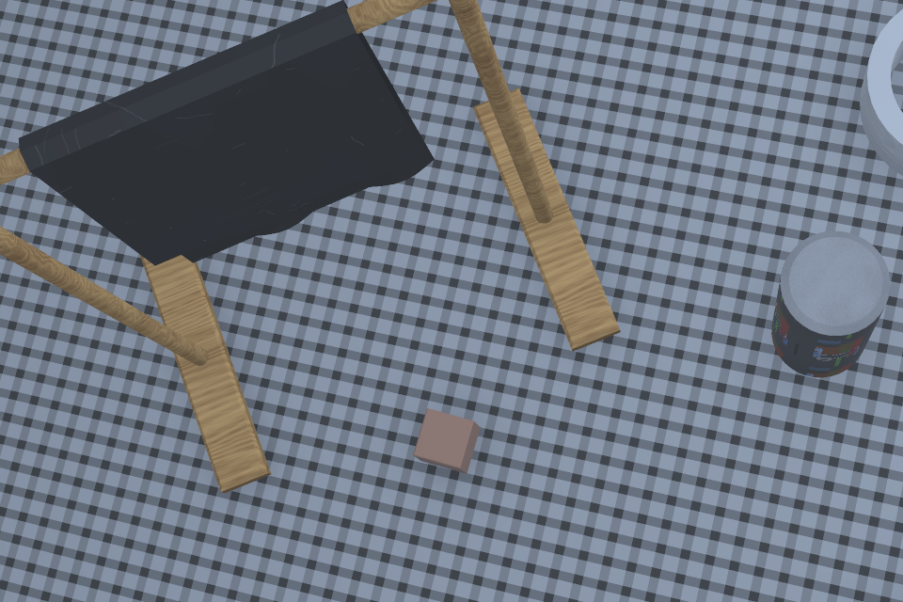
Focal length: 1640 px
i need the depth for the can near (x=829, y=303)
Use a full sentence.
The camera is separated from the can near (x=829, y=303) by 80.6 centimeters.
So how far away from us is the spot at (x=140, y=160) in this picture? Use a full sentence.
The camera is separated from the spot at (x=140, y=160) by 65.9 centimeters.
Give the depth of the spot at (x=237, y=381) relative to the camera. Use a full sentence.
The distance between the lens and the spot at (x=237, y=381) is 97.9 centimeters.
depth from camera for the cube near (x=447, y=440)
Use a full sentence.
From the lens, the cube near (x=447, y=440) is about 92.9 centimeters away.
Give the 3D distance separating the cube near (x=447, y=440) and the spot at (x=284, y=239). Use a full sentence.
Measured point to point, the cube near (x=447, y=440) and the spot at (x=284, y=239) are 16.8 centimeters apart.
